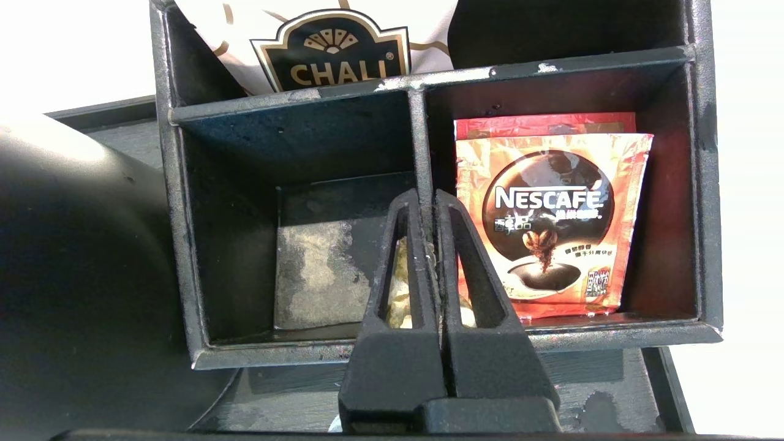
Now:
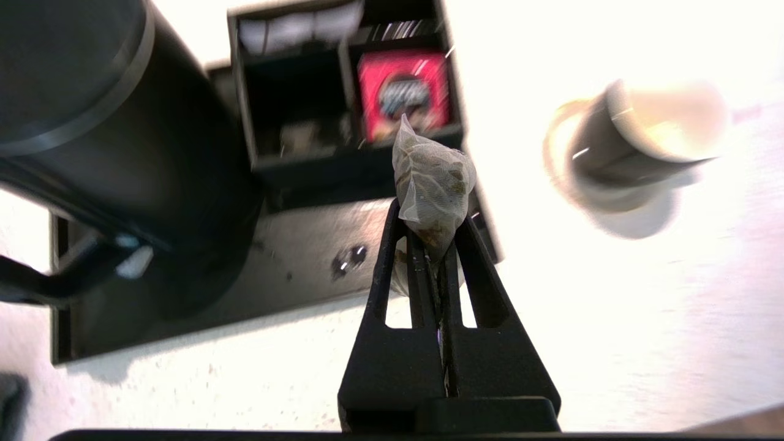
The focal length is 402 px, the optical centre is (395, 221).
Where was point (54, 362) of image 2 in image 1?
out of view
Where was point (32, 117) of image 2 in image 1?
out of view
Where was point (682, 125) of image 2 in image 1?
out of view
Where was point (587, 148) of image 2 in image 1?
out of view
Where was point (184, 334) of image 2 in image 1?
out of view
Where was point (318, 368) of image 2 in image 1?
out of view
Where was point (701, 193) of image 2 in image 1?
out of view
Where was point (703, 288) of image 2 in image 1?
out of view
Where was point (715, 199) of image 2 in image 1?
out of view
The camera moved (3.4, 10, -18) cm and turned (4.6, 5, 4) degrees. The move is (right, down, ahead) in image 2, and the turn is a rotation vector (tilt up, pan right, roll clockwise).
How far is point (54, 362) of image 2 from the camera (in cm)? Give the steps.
In image 1: out of view, so can't triangulate
Depth by eye ~ 30.6 cm
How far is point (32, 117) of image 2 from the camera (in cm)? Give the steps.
In image 1: out of view, so can't triangulate
Depth by eye ~ 17.4 cm
